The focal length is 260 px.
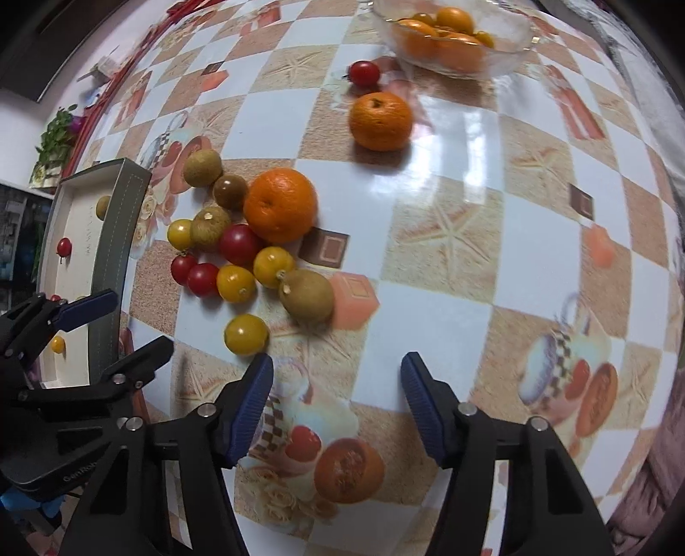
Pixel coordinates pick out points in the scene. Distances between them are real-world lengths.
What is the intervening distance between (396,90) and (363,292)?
0.460 feet

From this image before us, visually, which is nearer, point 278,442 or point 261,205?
point 261,205

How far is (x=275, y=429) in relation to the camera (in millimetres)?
140

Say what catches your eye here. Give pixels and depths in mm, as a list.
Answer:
- lone yellow tomato (246, 335): 129 mm
- shallow box lid (115, 252): 159 mm

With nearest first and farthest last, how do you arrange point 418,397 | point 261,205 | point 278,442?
point 418,397 < point 261,205 < point 278,442

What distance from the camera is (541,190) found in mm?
116

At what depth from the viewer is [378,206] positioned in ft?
0.446

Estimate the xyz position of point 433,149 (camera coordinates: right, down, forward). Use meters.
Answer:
(0.057, -0.084, 0.131)

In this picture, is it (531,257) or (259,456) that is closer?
(531,257)

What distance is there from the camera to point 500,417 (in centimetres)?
11.5

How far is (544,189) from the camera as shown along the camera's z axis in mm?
116

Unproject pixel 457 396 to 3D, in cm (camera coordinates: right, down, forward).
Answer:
(6.4, 5.6, 12.1)

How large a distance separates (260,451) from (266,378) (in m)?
0.073

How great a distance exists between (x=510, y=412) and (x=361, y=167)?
165 millimetres

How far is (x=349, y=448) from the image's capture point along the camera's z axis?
5.15 inches

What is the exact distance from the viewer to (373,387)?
13.1cm

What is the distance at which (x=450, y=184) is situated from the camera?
129 mm

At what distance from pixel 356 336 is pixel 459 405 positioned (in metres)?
0.068
